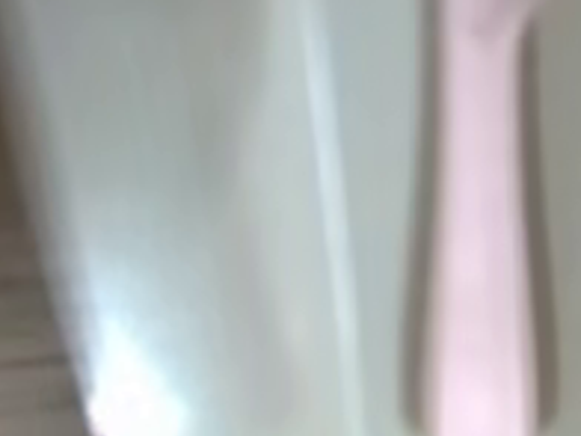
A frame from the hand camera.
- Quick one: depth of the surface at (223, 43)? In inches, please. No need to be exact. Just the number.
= 6
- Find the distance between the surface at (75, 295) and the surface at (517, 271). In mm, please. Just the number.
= 83
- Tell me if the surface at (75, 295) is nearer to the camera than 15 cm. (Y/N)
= N.
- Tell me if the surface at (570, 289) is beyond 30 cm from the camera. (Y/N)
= N.
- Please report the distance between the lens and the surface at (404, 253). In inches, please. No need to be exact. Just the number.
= 7
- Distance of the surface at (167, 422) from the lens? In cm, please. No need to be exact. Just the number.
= 20
